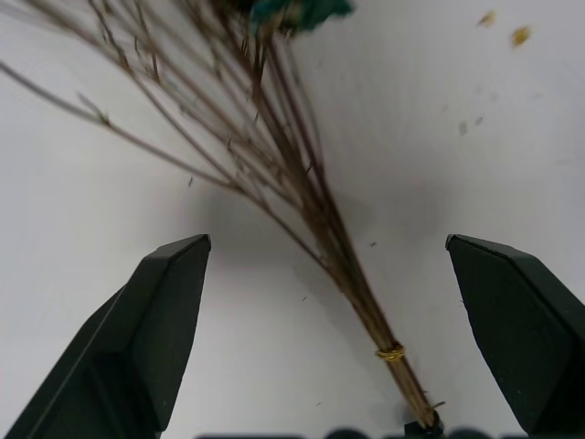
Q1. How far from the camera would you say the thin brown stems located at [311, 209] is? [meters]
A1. 0.123 m

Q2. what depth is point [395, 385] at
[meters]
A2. 0.127 m

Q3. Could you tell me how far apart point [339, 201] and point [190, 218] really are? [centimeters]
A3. 5.1 cm

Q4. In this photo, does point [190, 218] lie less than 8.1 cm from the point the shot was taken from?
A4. No

